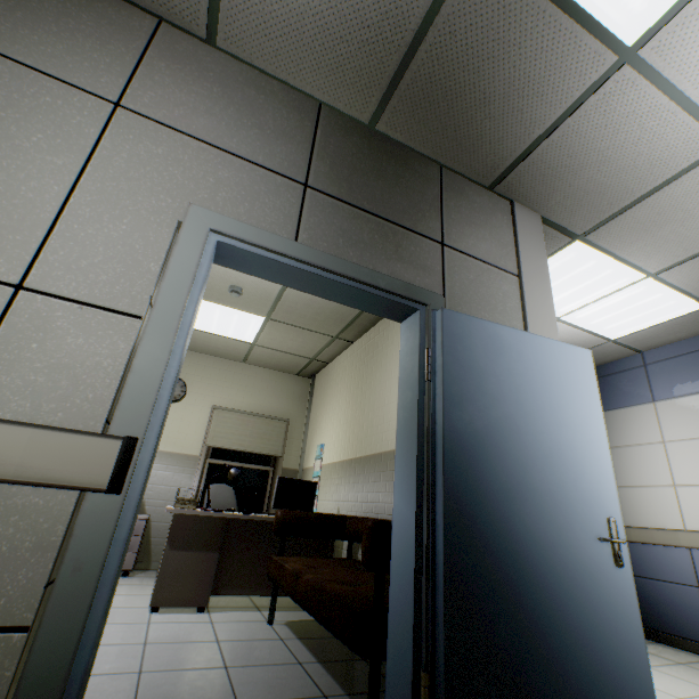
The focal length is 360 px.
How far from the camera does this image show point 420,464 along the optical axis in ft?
5.61

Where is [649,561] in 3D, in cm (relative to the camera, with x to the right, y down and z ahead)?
(348, 246, 417)

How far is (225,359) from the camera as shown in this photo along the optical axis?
6.54 m

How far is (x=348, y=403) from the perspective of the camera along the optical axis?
5.02m

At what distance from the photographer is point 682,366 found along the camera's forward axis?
14.3ft

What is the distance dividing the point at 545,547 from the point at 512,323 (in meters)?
1.30

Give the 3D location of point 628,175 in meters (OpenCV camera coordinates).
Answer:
(1.93, -1.20, 2.52)

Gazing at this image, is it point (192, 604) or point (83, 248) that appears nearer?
point (83, 248)

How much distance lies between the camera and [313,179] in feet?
6.76

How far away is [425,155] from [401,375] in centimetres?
160

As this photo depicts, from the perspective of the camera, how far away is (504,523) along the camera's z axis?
1644mm

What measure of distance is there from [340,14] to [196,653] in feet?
13.1

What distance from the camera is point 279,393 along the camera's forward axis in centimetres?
673

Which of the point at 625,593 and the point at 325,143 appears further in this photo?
the point at 325,143

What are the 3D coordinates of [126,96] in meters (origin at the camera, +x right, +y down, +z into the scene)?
(-1.05, -1.19, 1.74)

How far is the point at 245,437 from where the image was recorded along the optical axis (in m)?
6.17

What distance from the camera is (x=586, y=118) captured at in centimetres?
221

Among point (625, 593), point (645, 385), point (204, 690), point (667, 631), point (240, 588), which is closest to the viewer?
point (625, 593)

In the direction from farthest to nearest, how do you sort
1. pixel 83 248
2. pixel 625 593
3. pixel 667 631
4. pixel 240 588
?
pixel 667 631 → pixel 240 588 → pixel 625 593 → pixel 83 248

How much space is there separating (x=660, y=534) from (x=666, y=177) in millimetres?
3898

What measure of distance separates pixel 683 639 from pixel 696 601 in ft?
1.36

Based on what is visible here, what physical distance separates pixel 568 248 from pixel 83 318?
11.6ft

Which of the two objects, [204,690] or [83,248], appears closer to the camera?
[83,248]
